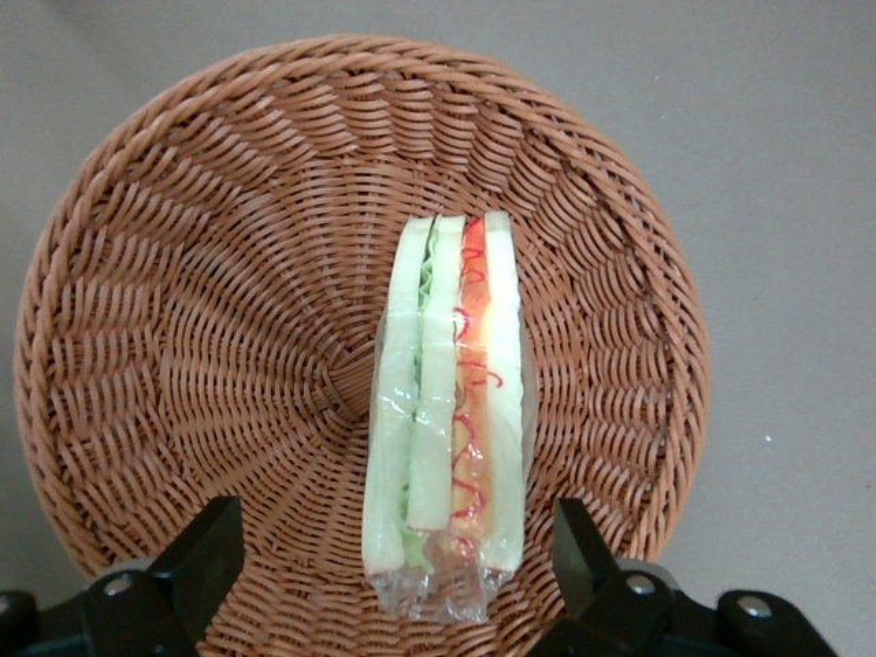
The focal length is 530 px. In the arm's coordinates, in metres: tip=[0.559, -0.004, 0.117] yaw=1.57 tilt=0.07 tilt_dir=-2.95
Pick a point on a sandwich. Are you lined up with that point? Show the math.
Sandwich: pixel (446, 411)
Spot straight below the gripper: (402, 505)
Offset right in the image: about 0.014 m
Offset up in the image: about 0.029 m
Image right, in the arm's axes = (cos(yaw), sin(yaw)) = (cos(1.57), sin(1.57)) = (0.001, 1.000)
Image up, in the arm's axes = (-sin(yaw), cos(yaw)) = (-1.000, 0.001)
Move = offset right * image right + offset up * image up = 0.014 * (0.001, 1.000) + 0.029 * (-1.000, 0.001) = (-0.029, 0.014) m
Target = tip + move = (0.559, -0.004) + (-0.029, 0.014) = (0.530, 0.010) m
Distance to move = sqrt((-0.029)^2 + 0.014^2) = 0.032 m
Lined up (within 0.02 m)? 0.032 >= 0.02, so no
